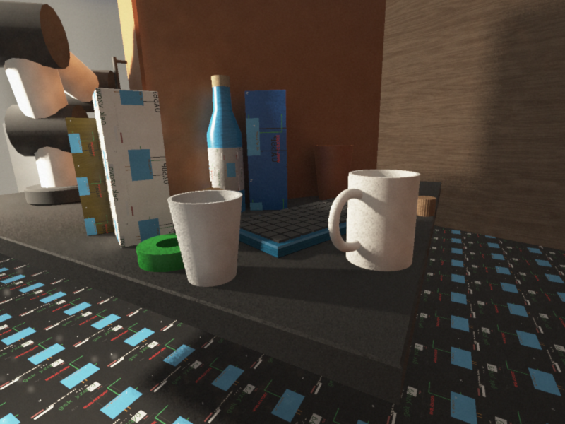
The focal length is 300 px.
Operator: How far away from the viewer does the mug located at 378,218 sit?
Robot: Around 28.5 cm.
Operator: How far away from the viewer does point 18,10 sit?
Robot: Around 52.6 cm.
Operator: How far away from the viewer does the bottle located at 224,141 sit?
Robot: Around 49.9 cm.
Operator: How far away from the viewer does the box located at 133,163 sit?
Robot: Around 36.4 cm.
